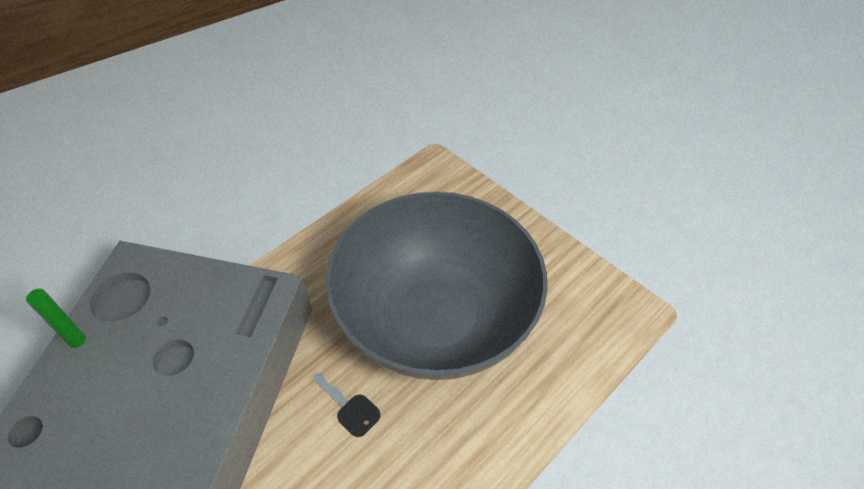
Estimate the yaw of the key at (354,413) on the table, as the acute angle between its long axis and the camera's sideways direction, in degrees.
42°
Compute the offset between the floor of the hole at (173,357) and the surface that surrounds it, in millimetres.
9 millimeters
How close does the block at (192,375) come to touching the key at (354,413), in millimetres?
20 millimeters
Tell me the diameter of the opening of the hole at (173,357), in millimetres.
25 millimeters
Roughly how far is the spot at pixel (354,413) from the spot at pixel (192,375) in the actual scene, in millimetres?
106 millimeters
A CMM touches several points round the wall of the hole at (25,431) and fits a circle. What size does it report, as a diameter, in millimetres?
19 millimeters
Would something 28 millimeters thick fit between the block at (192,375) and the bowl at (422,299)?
no
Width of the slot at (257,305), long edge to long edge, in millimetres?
11 millimeters
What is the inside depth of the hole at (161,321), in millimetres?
4 millimeters
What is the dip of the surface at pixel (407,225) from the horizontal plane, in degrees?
61°
